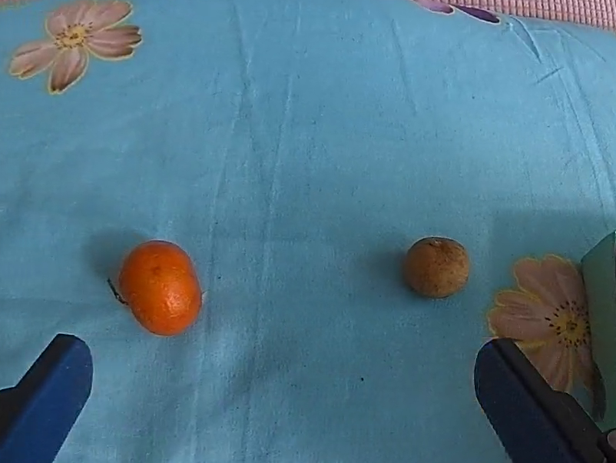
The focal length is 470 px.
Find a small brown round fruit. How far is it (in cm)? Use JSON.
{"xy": [435, 268], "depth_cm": 17.2}
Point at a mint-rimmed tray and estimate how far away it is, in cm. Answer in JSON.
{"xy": [600, 314], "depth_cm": 16.1}
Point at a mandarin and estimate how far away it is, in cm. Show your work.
Pixel: (160, 287)
Edges: (132, 250), (191, 324)
Span in the image = √((191 - 132)² + (324 - 250)²) = 95 px
Actual span ≈ 3.5 cm
Depth = focal length · actual span / span in the image = 470 · 3.5 / 95 = 17.3 cm
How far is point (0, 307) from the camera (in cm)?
17.9
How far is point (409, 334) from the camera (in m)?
0.177
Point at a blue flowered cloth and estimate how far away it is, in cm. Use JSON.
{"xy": [272, 137], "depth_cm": 22.3}
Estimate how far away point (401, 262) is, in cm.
19.2
